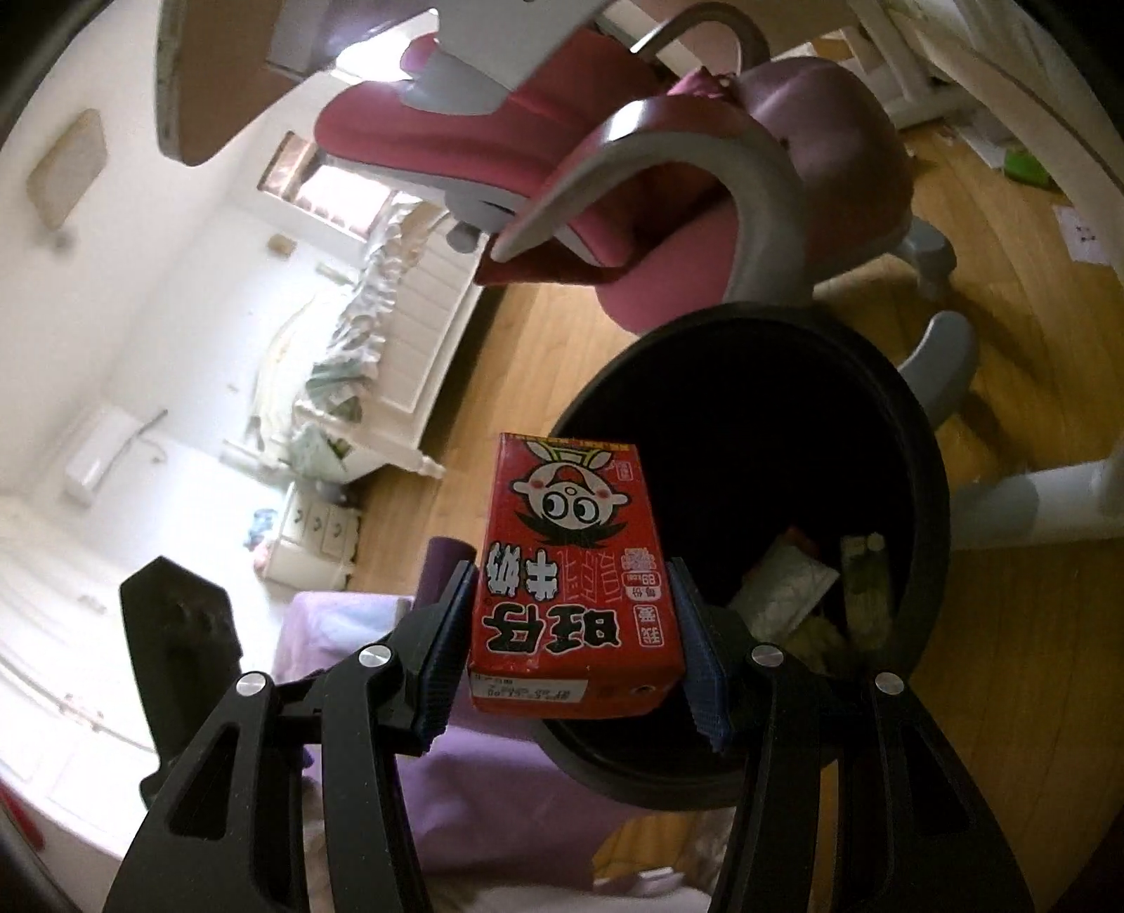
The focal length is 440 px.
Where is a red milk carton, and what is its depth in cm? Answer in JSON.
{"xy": [575, 632], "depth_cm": 9.8}
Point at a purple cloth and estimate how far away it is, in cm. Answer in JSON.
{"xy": [489, 806], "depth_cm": 26.9}
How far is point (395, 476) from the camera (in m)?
2.464
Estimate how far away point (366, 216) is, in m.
3.393
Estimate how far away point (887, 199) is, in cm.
21.7
